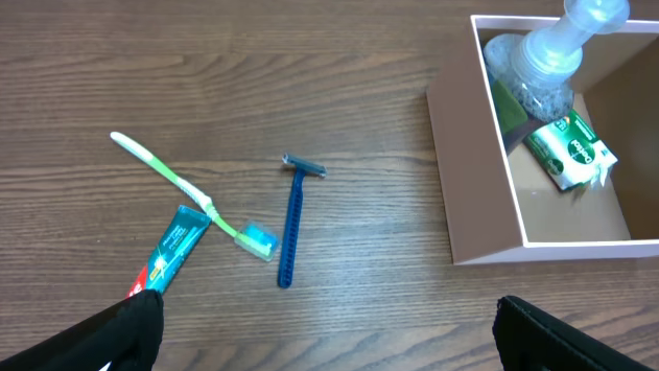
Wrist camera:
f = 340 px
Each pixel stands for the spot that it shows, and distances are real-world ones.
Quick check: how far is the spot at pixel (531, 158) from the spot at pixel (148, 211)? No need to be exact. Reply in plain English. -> My estimate is 37 cm.
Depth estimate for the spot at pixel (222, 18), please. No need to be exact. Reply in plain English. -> I'd estimate 37 cm.
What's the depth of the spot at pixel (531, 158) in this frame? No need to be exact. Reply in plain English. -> 34 cm.
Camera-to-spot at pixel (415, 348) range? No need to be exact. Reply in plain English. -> About 28 cm from the camera.
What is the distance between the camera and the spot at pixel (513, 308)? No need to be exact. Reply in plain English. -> Somewhere near 9 cm.
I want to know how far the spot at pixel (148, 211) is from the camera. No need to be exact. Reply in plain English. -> Roughly 30 cm from the viewpoint.
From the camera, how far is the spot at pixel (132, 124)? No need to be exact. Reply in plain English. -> Looks like 32 cm.
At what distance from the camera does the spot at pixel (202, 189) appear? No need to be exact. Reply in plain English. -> Somewhere near 31 cm.
